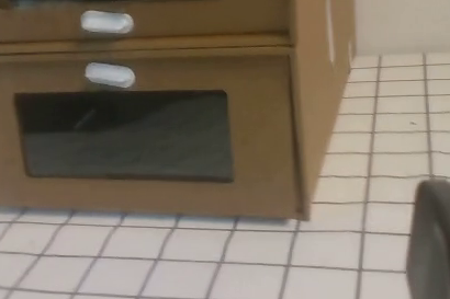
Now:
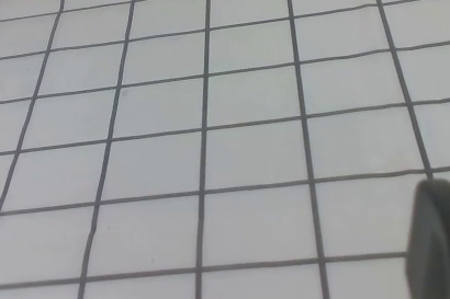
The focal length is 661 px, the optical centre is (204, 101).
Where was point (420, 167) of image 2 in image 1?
out of view
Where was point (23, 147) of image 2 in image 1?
out of view
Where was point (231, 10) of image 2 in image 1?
[379, 296]
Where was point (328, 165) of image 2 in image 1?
out of view
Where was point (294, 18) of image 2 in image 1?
out of view
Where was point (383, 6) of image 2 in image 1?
out of view
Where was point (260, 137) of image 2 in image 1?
out of view
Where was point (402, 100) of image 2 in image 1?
out of view
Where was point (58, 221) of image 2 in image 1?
out of view
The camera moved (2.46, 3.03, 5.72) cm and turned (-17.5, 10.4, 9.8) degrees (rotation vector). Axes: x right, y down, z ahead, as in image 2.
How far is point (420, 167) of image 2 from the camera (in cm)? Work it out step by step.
Match in image 1: out of view, so can't triangulate
Depth by eye ≈ 29.1 cm
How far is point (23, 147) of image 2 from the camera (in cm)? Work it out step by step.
Match in image 1: out of view, so can't triangulate
Depth by eye ≈ 34.7 cm
